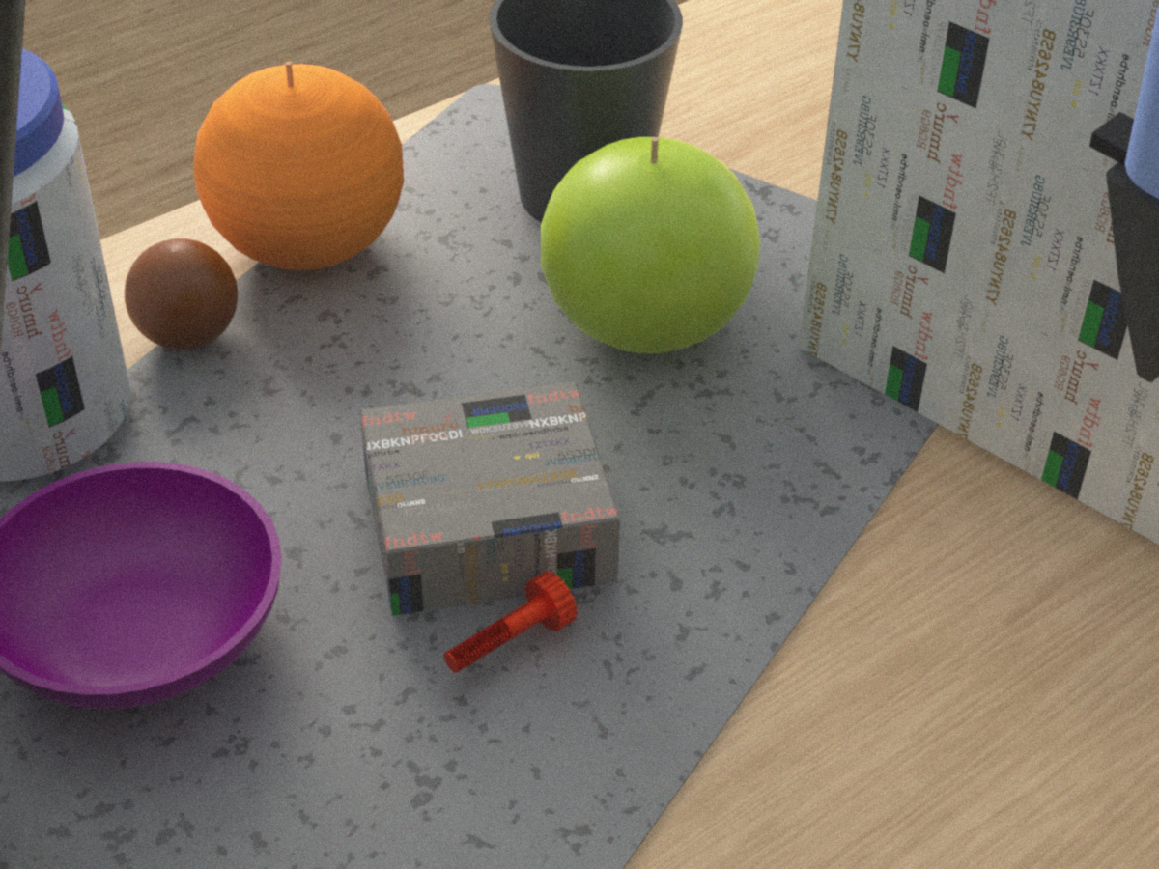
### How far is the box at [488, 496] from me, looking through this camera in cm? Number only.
62.0

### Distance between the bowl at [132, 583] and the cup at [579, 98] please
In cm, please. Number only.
25.4

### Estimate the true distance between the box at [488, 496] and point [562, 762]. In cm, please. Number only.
9.4

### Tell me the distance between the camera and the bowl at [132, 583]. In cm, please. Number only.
62.7

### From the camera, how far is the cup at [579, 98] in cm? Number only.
72.1

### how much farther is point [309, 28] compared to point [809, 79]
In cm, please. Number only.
157.1

